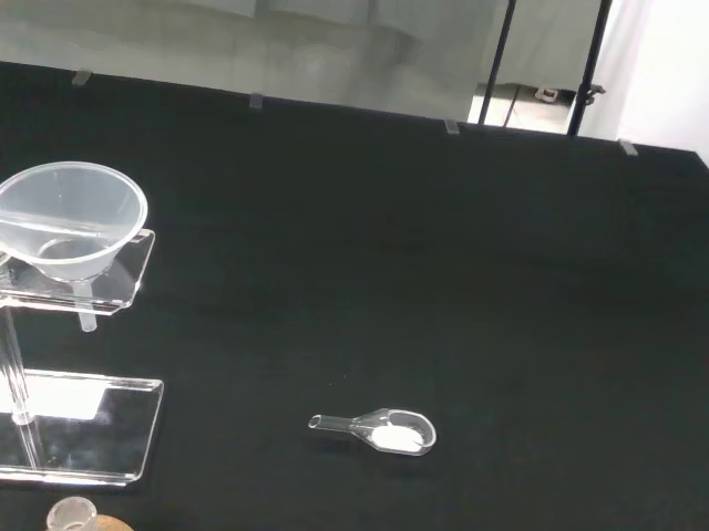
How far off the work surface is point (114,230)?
19.6 cm
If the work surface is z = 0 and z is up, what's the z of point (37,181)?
21.3 cm
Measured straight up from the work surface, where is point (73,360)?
0.0 cm
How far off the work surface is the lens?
47.6 cm
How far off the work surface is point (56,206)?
20.0 cm
